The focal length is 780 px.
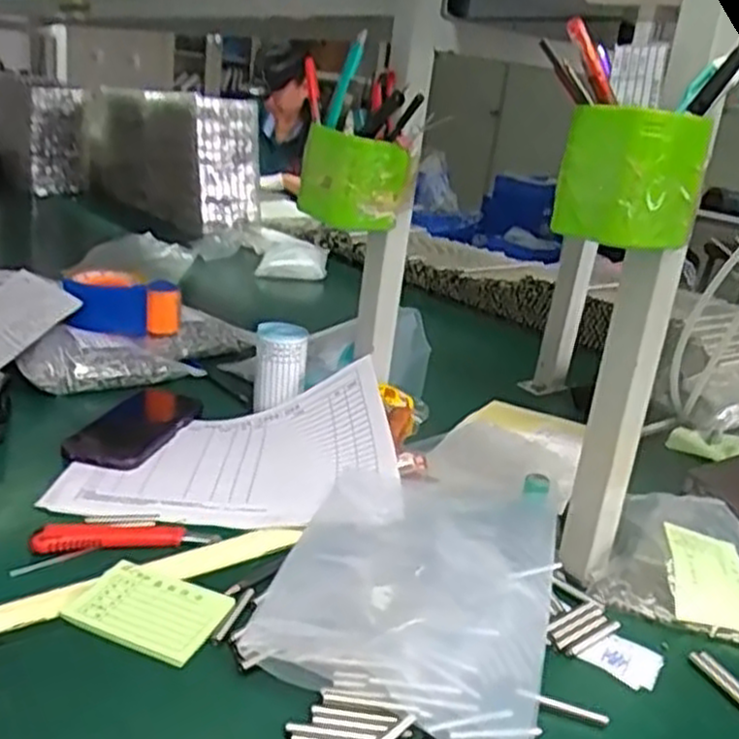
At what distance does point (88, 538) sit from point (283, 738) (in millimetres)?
245

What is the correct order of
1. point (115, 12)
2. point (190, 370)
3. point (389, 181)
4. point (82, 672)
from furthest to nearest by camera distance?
1. point (115, 12)
2. point (190, 370)
3. point (389, 181)
4. point (82, 672)

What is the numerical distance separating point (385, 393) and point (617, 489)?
0.289m

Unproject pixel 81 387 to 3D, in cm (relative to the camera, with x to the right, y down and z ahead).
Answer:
(-33.0, 2.1, 89.3)

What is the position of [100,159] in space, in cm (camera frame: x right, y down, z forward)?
(-76.8, -59.9, 222.3)

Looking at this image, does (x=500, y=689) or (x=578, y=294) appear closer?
(x=500, y=689)

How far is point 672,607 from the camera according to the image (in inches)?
23.55

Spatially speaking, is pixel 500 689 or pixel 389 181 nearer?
pixel 500 689

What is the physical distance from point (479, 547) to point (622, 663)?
142 millimetres

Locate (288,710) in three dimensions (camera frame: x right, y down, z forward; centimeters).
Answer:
(-4.8, 20.2, 46.2)

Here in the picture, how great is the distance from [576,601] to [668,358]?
46.4cm

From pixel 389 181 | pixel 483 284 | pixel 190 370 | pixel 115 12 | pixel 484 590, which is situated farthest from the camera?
pixel 483 284

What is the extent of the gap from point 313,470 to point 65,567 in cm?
23.6

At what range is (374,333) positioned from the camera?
82.2 cm

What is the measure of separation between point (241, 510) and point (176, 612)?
14.8 cm

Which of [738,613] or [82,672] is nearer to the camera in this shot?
[82,672]

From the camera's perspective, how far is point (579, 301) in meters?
1.032

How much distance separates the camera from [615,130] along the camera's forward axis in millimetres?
477

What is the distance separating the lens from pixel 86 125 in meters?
2.234

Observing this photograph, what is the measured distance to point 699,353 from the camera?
1038mm

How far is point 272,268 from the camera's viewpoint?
4.992ft

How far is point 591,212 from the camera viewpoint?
0.492 meters

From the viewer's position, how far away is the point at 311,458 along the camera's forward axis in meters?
0.752
